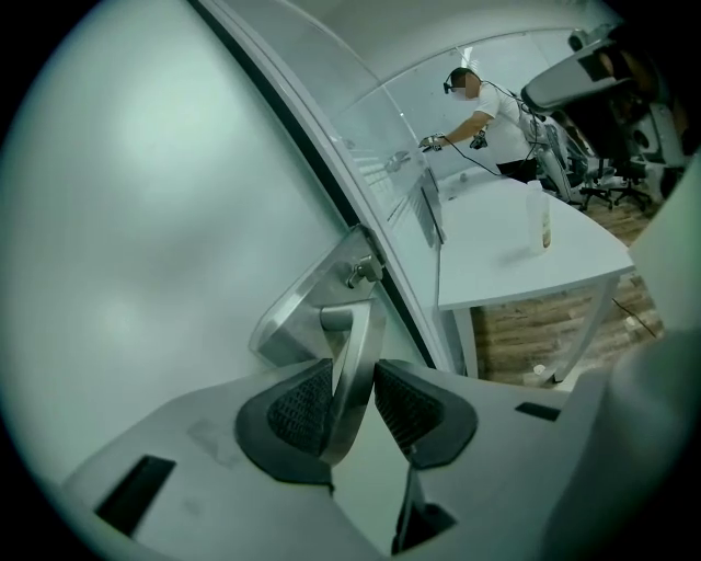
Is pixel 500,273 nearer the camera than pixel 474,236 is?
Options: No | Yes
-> Yes
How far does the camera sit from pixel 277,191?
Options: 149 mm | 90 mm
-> 149 mm
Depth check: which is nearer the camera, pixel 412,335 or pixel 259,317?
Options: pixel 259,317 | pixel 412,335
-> pixel 259,317
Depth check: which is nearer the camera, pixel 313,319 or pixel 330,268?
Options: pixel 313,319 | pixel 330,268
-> pixel 313,319
